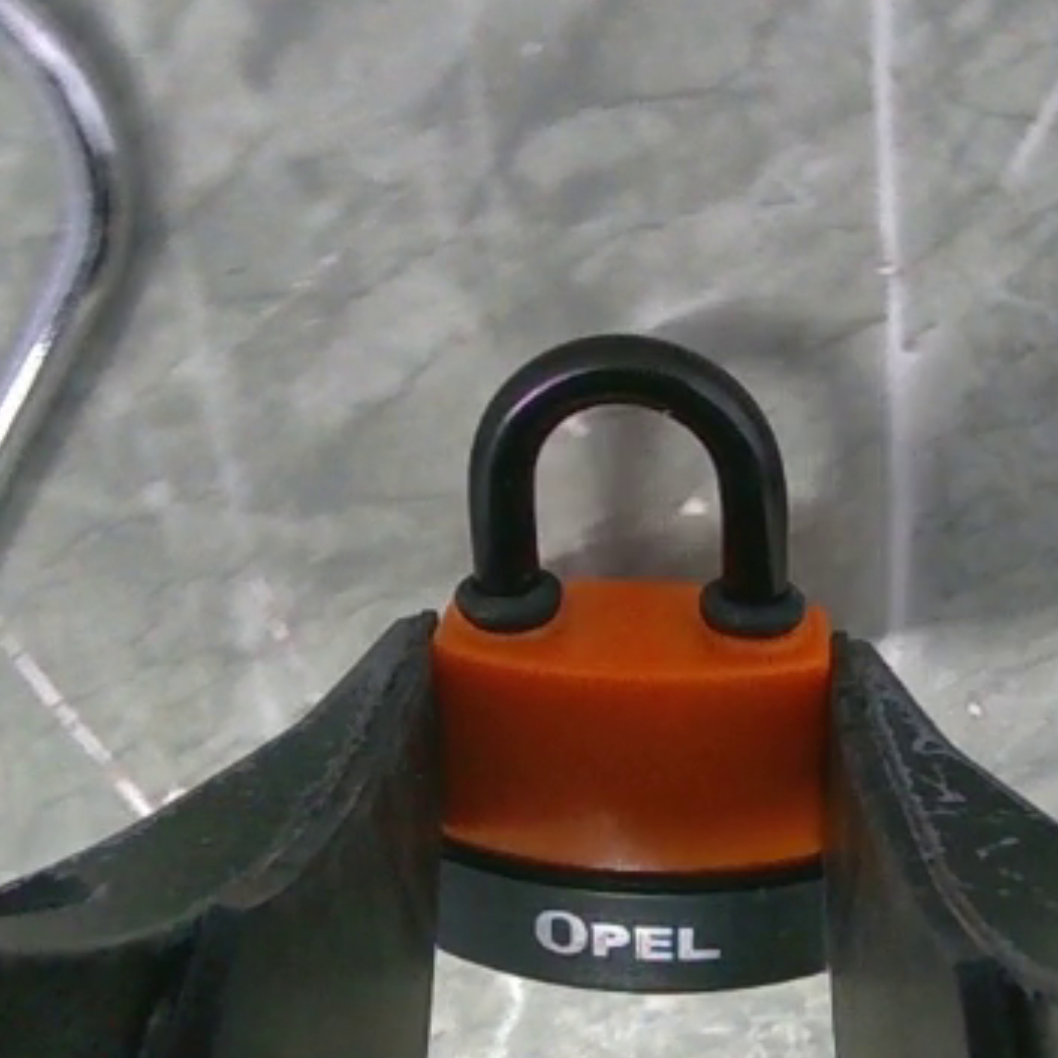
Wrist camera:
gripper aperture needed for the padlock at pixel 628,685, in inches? 1.6 inches
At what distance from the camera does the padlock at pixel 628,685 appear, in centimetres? 13.0 centimetres
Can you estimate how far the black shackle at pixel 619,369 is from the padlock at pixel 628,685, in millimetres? 31 millimetres
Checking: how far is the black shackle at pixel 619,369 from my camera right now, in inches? 4.9 inches
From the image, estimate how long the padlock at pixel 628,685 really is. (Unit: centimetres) 7.1 centimetres
